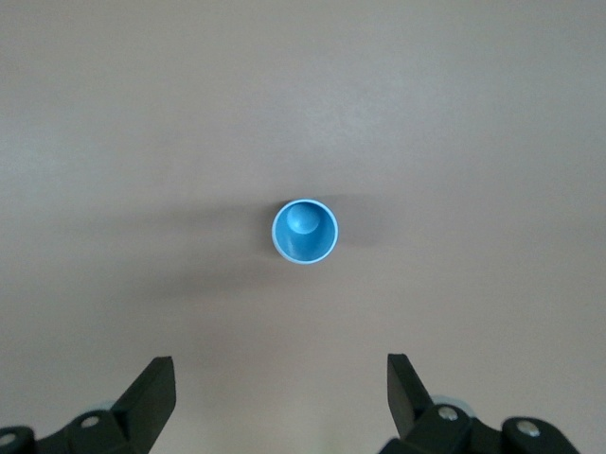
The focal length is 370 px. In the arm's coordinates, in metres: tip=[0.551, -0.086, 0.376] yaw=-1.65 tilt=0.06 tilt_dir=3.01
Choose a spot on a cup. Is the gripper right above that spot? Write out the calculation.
Cup: pixel (305, 231)
Going straight down, the gripper lands at: (296, 222)
Offset right in the image ~ 0.013 m
Offset up in the image ~ -0.013 m
Image right, in the arm's axes = (cos(yaw), sin(yaw)) = (cos(-1.65), sin(-1.65)) = (-0.079, -0.997)
Image up, in the arm's axes = (-sin(yaw), cos(yaw)) = (0.997, -0.079)
Move = offset right * image right + offset up * image up = 0.013 * (-0.079, -0.997) + (-0.013) * (0.997, -0.079) = (-0.014, -0.012) m
Target = tip + move = (0.551, -0.086) + (-0.014, -0.012) = (0.537, -0.098) m
Length of the move = sqrt((-0.014)**2 + (-0.012)**2) = 0.018 m
Lined up (within 0.02 m)? 0.018 < 0.02, so yes
